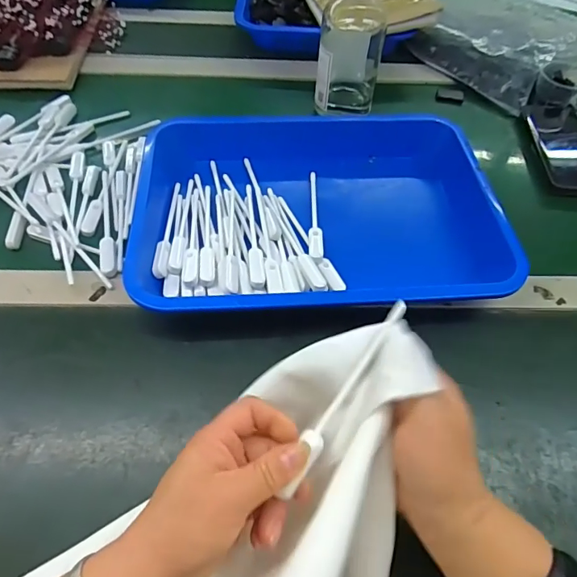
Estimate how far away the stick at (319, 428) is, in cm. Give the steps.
Opposite edges: (396, 302), (279, 498)
Real size ≈ 14.4 cm
Apparent size = √((396 - 279)² + (498 - 302)²) = 228 px
Focal length ≈ 450 px
Depth = focal length × real size / apparent size = 450 × 14.4 / 228 = 28.4 cm
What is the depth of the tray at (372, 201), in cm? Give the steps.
Opposite edges: (124, 254), (523, 249)
Real size ≈ 42.3 cm
Apparent size = √((523 - 124)² + (254 - 249)²) = 399 px
Depth = focal length × real size / apparent size = 450 × 42.3 / 399 = 47.7 cm
